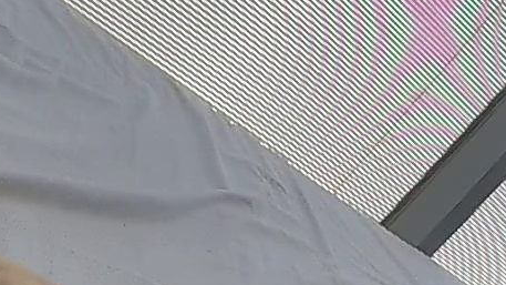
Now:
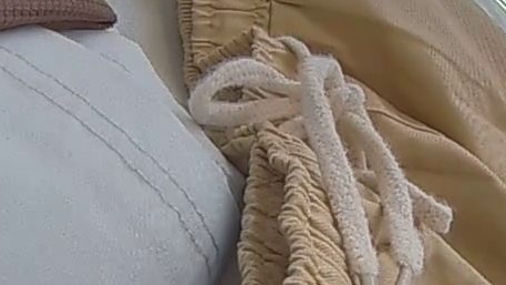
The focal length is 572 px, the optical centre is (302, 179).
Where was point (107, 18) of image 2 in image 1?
out of view
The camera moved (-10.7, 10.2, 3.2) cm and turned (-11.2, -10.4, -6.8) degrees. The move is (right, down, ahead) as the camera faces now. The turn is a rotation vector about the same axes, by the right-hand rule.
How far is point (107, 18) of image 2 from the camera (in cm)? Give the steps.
Match in image 1: out of view, so can't triangulate
Depth by eye: about 13.9 cm
